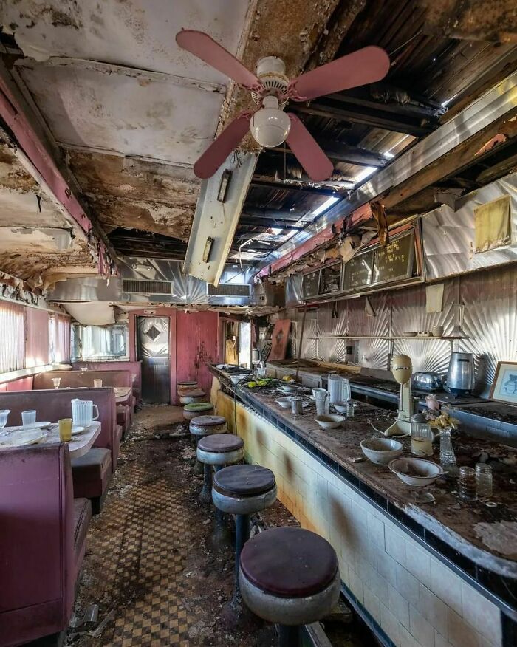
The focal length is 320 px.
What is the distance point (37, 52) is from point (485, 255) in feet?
10.9

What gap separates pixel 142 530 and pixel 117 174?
11.0 feet

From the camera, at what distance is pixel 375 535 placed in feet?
5.28

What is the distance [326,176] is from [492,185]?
145 cm

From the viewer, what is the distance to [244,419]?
13.8ft

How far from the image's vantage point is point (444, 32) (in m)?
1.39

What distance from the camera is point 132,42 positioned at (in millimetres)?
1634

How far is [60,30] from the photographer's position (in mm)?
1557

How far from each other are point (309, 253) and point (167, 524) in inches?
147

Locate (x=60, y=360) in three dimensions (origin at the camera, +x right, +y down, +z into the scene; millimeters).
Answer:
(-4475, 845, 7191)

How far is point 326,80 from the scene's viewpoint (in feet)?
5.08

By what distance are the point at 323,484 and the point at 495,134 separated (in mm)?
2502

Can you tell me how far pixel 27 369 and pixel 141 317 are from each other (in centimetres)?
373

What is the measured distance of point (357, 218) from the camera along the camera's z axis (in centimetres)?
335

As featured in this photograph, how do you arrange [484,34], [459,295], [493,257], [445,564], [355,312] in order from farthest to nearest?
[355,312] > [459,295] > [493,257] > [484,34] > [445,564]

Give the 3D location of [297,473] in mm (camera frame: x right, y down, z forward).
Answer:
(314, 1212, 2572)

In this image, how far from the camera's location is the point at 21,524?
6.21 feet

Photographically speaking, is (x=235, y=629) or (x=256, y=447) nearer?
(x=235, y=629)

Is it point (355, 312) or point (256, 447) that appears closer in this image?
point (256, 447)

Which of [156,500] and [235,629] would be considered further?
[156,500]

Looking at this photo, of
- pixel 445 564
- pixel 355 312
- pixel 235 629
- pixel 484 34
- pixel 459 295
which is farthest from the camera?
pixel 355 312

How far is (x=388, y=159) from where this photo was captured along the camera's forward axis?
287 centimetres

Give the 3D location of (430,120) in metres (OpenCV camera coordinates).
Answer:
(1.23, -1.46, 2.28)
